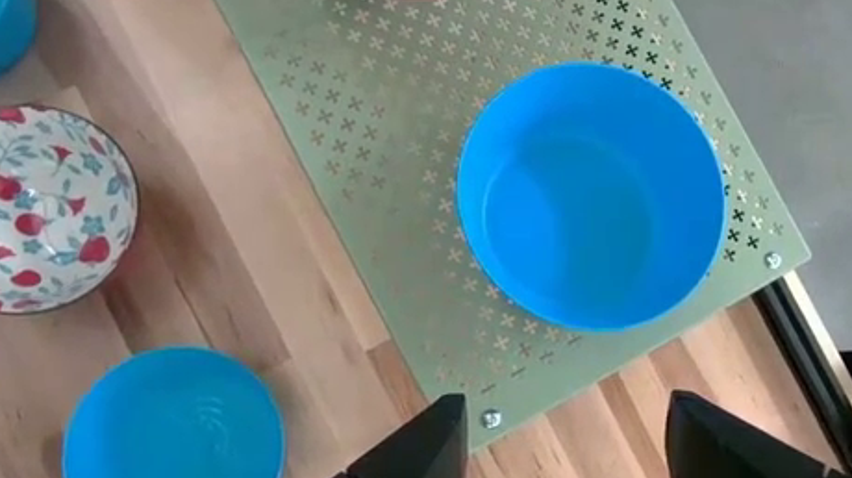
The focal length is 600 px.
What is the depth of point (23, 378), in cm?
37.6
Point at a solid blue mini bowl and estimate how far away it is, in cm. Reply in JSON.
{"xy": [175, 436], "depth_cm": 37.9}
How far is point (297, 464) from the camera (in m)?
0.398
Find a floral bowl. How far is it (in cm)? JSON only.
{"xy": [26, 191], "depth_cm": 37.3}
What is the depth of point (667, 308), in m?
0.258
